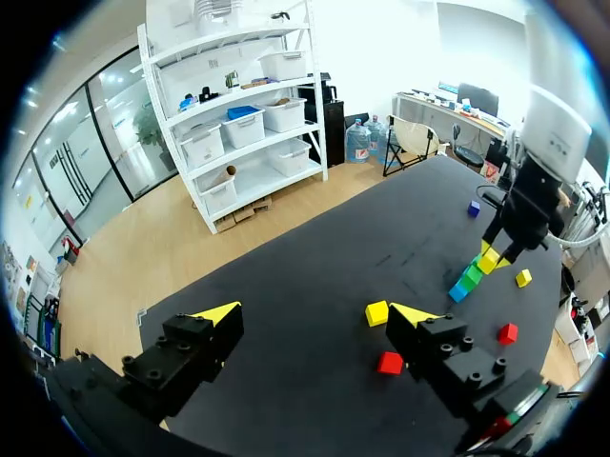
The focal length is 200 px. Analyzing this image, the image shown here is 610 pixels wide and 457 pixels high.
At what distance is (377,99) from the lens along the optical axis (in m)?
2.13

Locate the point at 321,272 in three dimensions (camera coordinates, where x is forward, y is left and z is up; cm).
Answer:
(36.9, -1.4, -7.5)

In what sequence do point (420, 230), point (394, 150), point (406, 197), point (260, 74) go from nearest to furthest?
point (420, 230), point (406, 197), point (260, 74), point (394, 150)

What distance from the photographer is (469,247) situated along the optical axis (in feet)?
1.22

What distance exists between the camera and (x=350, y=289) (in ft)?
1.12

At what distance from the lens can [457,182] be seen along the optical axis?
1.802 feet

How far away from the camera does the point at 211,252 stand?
4.461ft

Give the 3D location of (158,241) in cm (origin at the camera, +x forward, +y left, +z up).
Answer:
(147.0, 145.6, -8.1)

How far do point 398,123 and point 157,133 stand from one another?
9.109ft

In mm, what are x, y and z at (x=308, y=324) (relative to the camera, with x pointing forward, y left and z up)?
(304, 9, -149)

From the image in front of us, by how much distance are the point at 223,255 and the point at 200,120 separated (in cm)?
110.1

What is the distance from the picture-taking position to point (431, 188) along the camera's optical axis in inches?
20.70

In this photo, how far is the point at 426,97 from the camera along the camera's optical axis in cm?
187.0

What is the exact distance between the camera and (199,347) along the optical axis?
0.06 m

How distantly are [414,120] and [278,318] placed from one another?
3371 millimetres

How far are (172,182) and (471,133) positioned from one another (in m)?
4.27

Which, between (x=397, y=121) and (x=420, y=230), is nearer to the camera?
(x=420, y=230)

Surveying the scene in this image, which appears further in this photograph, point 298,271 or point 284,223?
point 284,223

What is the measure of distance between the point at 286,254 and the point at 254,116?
3.751 feet

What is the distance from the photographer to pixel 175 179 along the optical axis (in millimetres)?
2222

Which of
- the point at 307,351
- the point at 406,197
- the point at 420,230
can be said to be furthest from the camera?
the point at 406,197

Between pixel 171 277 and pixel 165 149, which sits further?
pixel 165 149

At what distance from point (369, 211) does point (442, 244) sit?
19.4cm
